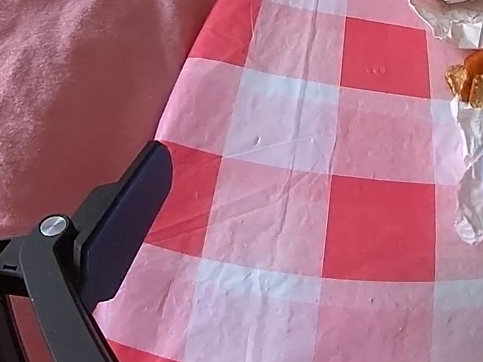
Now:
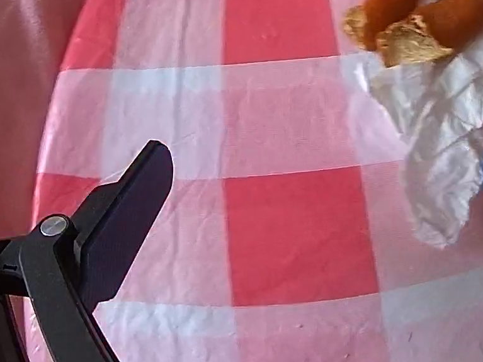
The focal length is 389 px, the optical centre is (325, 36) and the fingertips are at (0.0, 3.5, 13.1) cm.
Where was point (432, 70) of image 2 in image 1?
out of view
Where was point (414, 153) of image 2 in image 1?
[471, 170]
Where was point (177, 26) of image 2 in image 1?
[303, 46]
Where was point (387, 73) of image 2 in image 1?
[470, 110]
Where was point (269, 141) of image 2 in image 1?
[370, 153]
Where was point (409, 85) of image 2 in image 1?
[482, 123]
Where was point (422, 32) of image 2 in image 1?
out of view
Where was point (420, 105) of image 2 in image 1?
out of view
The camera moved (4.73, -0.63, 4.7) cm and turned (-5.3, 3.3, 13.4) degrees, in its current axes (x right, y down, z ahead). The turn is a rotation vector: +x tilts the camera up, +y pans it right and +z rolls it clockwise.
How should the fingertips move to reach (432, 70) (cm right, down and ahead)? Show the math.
In image 1: out of view, so can't triangulate
Depth: about 16.1 cm
Right of the camera: about 4.6 cm
Down from the camera: about 1.4 cm
Offset = (right, down, depth) - fingertips = (4.6, 1.4, 16.1) - (0.0, 3.5, 13.1) = (4.6, -2.1, 3.0) cm
If I closed now, would that point be between the fingertips? no
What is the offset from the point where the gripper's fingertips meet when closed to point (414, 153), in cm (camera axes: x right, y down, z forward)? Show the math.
In image 1: (471, 170)
Lens distortion: too large to triangulate
Depth: about 14.4 cm
Right of the camera: about 3.5 cm
Down from the camera: about 4.6 cm
Offset = (right, down, depth) - fingertips = (3.5, 4.6, 14.4) - (0.0, 3.5, 13.1) = (3.5, 1.1, 1.3) cm
If I closed now, would that point be between the fingertips? maybe
